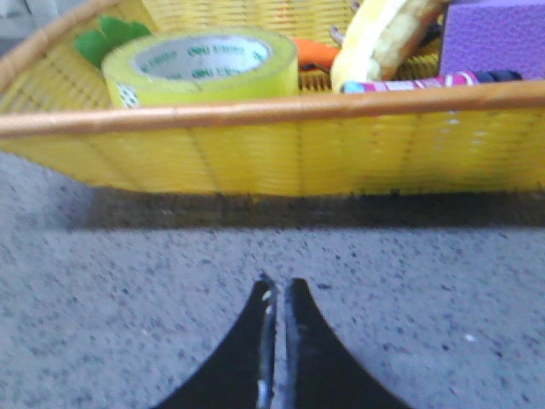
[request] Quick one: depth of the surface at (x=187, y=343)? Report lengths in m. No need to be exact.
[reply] 0.16 metres from the camera.
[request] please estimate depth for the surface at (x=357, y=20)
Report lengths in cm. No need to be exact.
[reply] The surface at (x=357, y=20) sits about 30 centimetres away.
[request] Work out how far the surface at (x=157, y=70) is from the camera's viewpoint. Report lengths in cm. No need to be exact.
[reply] Roughly 27 centimetres from the viewpoint.
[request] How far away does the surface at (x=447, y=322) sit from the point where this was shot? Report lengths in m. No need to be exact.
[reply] It's 0.16 metres away.
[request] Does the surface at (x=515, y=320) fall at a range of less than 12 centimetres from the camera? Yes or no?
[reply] no
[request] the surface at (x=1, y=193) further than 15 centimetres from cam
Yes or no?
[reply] yes
